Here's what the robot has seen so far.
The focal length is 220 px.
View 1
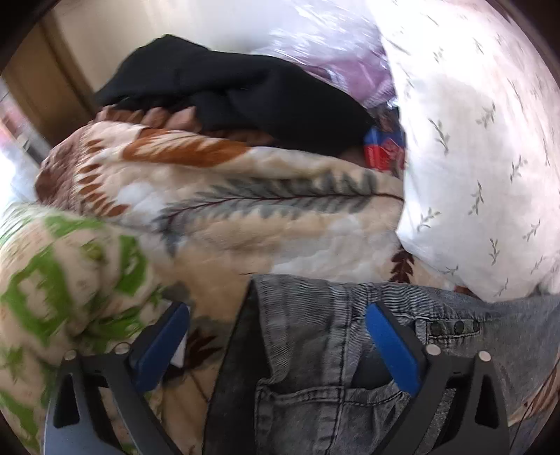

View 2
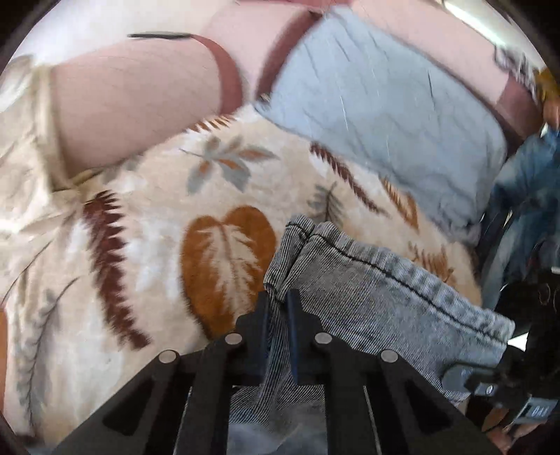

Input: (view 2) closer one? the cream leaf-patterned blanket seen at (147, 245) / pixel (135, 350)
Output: Pixel (135, 350).
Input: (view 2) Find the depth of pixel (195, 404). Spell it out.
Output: Five centimetres.
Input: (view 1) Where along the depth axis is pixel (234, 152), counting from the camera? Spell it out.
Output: Sixteen centimetres.
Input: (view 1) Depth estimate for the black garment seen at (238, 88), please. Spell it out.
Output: Fifteen centimetres.
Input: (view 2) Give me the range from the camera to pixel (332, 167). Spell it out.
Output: Thirty-seven centimetres.
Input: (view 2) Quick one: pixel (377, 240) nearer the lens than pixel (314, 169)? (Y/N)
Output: Y.
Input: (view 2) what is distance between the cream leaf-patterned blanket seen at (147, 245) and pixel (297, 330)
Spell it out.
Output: Eighteen centimetres.
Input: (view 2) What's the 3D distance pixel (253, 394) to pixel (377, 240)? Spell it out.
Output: Twenty-four centimetres.
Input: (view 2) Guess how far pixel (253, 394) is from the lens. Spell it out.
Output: Eleven centimetres.
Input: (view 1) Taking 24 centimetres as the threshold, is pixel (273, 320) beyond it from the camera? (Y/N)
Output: N.
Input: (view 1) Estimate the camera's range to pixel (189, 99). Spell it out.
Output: Sixteen centimetres.
